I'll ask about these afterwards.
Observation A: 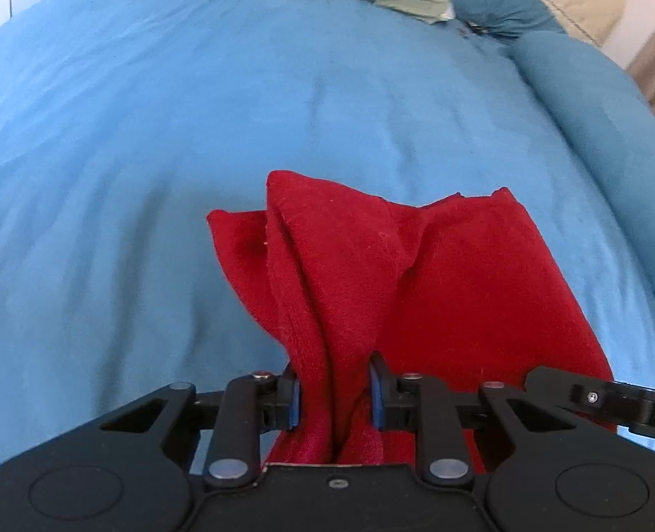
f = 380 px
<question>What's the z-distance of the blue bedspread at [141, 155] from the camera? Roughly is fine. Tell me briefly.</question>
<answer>30 centimetres, roughly.</answer>
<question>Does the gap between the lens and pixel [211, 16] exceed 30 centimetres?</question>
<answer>yes</answer>
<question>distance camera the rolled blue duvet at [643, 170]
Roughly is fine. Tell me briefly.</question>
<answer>Depth: 49 centimetres.</answer>
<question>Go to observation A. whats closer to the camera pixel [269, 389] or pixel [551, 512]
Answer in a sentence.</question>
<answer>Pixel [551, 512] is closest.</answer>
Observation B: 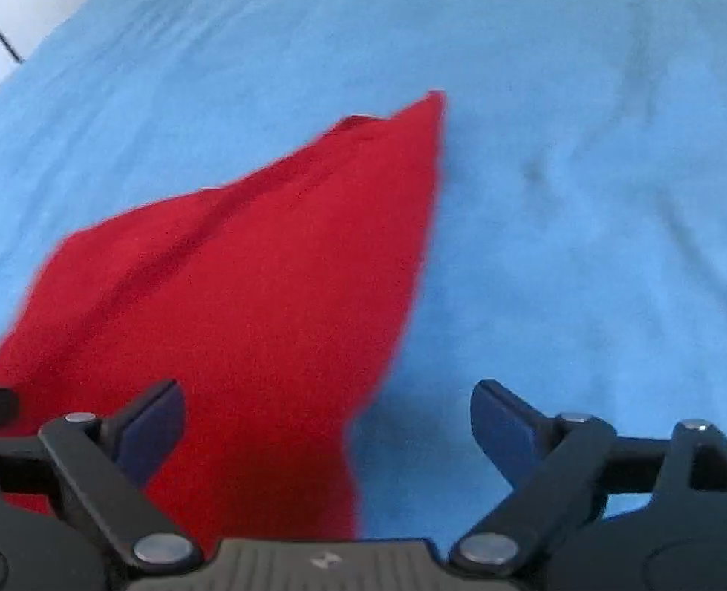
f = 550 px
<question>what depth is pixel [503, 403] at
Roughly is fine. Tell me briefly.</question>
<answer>12 centimetres, roughly.</answer>
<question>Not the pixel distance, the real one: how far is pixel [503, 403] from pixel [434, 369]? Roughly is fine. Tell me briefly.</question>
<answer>Approximately 8 centimetres.</answer>
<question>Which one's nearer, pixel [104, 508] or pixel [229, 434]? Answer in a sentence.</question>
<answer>Pixel [104, 508] is the nearer one.</answer>
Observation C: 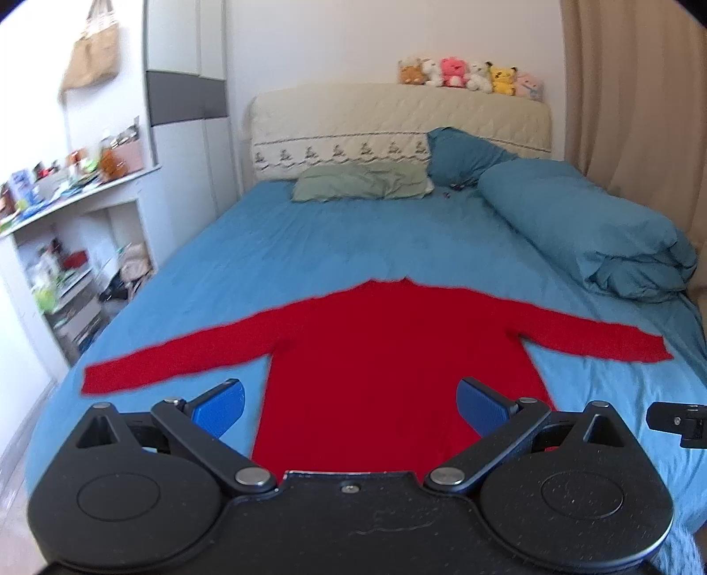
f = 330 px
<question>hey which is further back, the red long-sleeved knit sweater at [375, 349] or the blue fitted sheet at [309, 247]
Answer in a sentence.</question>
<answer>The blue fitted sheet is deeper.</answer>
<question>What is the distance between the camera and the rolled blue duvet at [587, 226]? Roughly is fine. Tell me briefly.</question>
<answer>Somewhere near 67 centimetres.</answer>
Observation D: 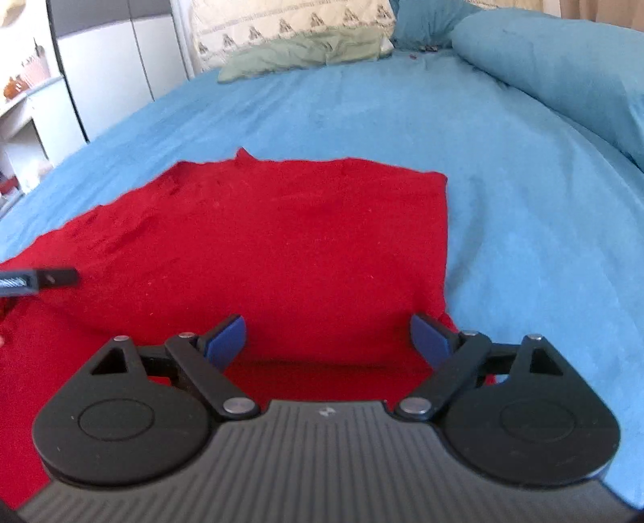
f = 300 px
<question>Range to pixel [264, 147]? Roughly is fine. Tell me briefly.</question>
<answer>About 33 centimetres from the camera.</answer>
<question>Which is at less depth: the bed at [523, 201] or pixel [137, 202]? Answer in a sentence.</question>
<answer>The bed at [523, 201] is nearer.</answer>
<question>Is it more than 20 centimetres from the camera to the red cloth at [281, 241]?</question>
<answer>no</answer>
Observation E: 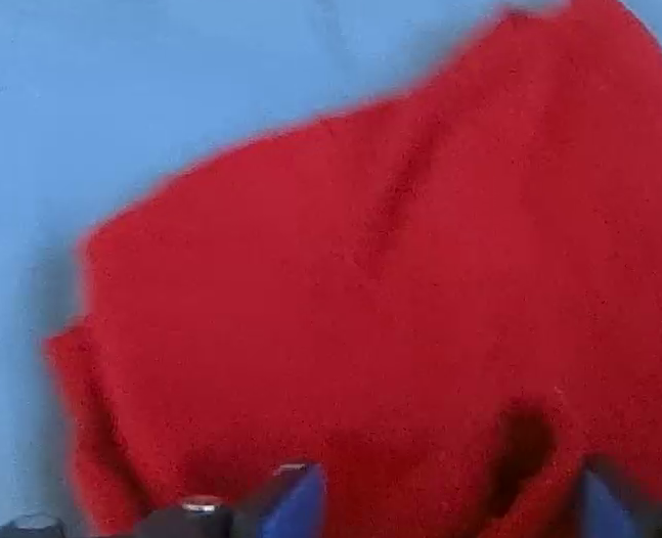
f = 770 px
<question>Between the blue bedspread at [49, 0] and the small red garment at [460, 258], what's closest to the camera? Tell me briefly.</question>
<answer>The small red garment, by the look of it.</answer>
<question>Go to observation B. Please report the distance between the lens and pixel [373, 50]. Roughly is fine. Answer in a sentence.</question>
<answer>The depth is 36 centimetres.</answer>
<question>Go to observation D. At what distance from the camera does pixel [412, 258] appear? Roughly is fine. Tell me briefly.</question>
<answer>About 14 centimetres from the camera.</answer>
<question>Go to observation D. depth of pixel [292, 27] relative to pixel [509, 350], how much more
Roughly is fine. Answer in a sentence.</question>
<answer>Depth difference is 102 centimetres.</answer>
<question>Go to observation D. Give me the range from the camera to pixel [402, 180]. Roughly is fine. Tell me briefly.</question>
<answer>Somewhere near 19 centimetres.</answer>
